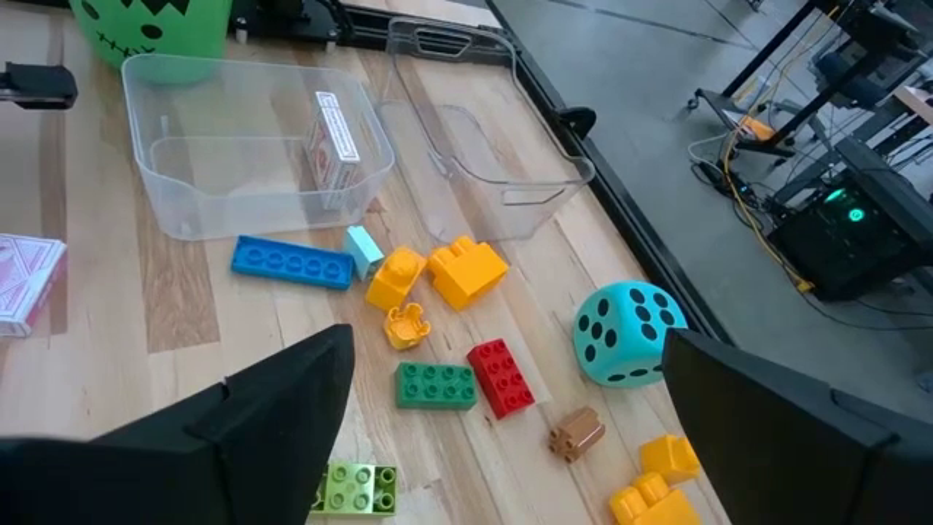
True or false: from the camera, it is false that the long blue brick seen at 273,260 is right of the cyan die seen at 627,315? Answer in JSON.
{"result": "true"}
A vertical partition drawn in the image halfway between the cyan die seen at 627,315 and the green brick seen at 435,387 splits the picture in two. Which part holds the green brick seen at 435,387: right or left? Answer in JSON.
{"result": "left"}
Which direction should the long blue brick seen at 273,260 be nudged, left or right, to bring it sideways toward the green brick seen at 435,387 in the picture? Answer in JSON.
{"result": "right"}
